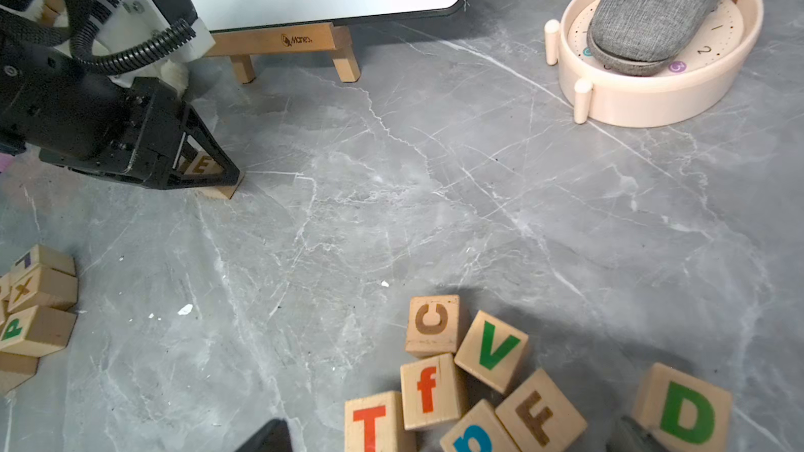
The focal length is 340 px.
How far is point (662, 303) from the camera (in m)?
0.192
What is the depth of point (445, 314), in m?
0.191
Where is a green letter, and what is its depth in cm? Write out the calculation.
Position in the image: (693, 435)
Edge pixels: (679, 437), (697, 391)
Size in pixels = √((697 - 679)² + (437 - 391)²) = 49 px
Actual size ≈ 2.0 cm
Depth = focal length · actual size / size in pixels = 340 · 2.0 / 49 = 13.9 cm
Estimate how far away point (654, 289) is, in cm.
19.6
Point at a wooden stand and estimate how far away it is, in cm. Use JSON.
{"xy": [304, 38], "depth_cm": 32.3}
